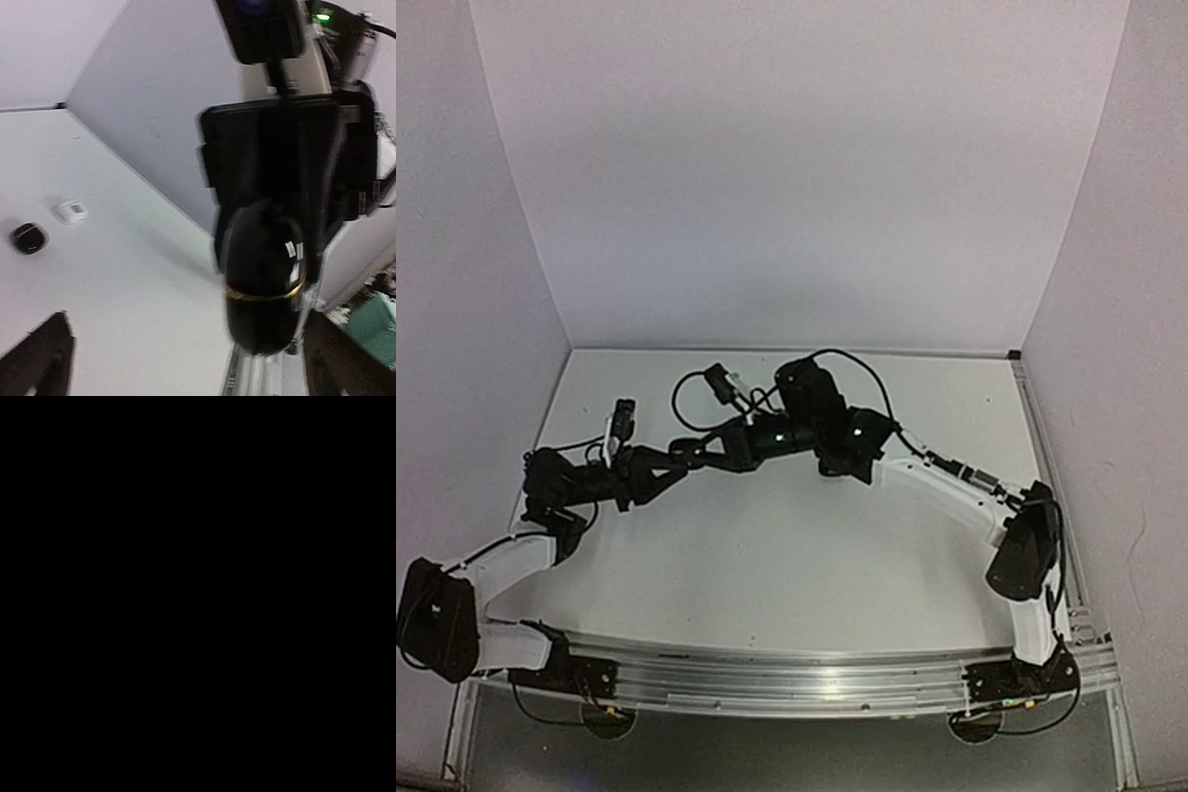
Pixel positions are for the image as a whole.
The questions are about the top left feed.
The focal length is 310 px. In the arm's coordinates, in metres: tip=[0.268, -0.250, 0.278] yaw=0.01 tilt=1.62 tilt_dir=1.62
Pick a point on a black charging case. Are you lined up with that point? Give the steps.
Black charging case: pixel (264, 271)
Spot straight below the gripper: (189, 332)
Gap right in the picture ~ -0.002 m
Gap up in the picture ~ -0.005 m (as if seen from straight overhead; perspective puts the point's pixel above the landing spot)
Picture right, in the arm's axes = (cos(yaw), sin(yaw)) = (cos(0.01), sin(0.01)) = (1.000, 0.010)
Picture up, in the arm's axes = (-sin(yaw), cos(yaw)) = (-0.010, 1.000)
Move = gap right * picture right + gap up * picture up = -0.002 * (1.000, 0.010) + (-0.005) * (-0.010, 1.000) = (-0.002, -0.005) m
New position = tip + move = (0.268, -0.250) + (-0.002, -0.005) = (0.266, -0.255) m
Length of the move = sqrt((-0.002)**2 + (-0.005)**2) = 0.005 m
Lined up (within 0.02 m)? 0.005 < 0.02, so yes
